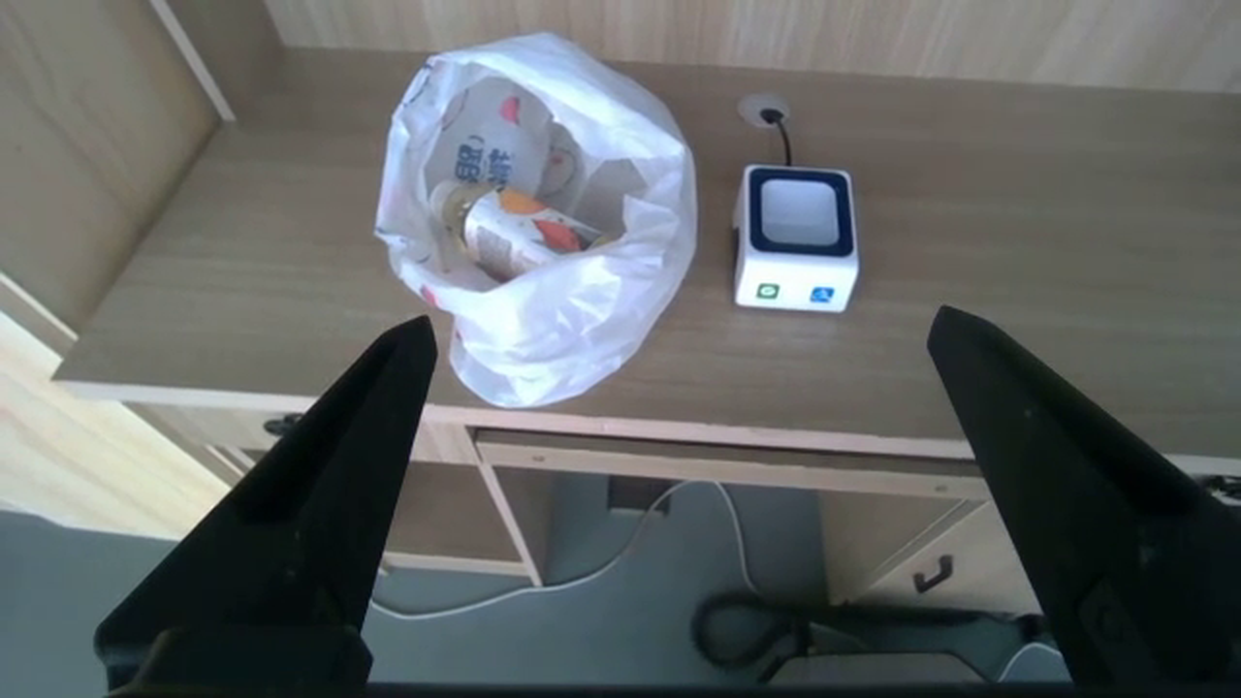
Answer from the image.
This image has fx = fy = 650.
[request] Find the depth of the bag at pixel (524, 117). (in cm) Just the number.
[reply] 61
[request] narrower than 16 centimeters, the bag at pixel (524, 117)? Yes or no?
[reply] No.
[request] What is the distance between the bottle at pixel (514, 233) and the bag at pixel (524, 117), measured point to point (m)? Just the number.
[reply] 0.15
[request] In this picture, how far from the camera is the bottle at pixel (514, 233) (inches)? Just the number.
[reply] 21
